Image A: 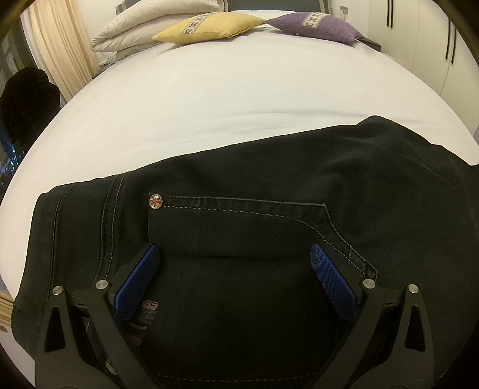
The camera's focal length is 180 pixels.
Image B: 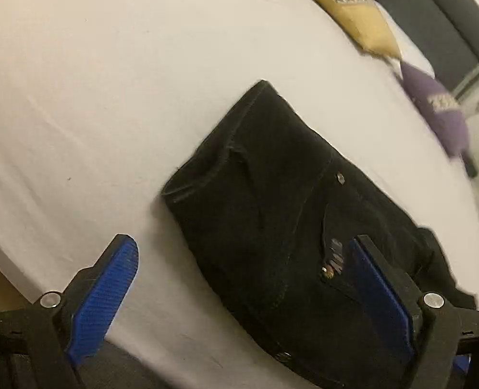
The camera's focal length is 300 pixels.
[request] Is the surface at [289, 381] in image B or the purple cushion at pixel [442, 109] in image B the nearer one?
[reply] That would be the surface at [289, 381] in image B.
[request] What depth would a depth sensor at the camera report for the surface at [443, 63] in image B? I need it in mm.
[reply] It's about 1610 millimeters away.
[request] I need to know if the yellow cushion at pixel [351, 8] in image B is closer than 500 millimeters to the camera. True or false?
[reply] False
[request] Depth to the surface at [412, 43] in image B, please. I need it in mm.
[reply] Roughly 1602 millimeters.
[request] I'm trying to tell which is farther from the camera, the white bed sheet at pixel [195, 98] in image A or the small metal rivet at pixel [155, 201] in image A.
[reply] Probably the white bed sheet.
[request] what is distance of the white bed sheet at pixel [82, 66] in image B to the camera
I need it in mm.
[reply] Its depth is about 241 millimeters.
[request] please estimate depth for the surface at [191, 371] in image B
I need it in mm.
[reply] Estimated at 184 millimeters.
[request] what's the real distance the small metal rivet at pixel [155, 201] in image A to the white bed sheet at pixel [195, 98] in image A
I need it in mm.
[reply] Around 200 millimeters, point to point.
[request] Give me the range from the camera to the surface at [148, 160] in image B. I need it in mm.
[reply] Roughly 244 millimeters from the viewpoint.
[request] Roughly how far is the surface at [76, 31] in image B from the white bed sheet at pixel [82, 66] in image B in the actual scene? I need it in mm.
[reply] Straight line: 60 millimeters.
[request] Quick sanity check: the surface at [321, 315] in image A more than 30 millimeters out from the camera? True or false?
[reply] True
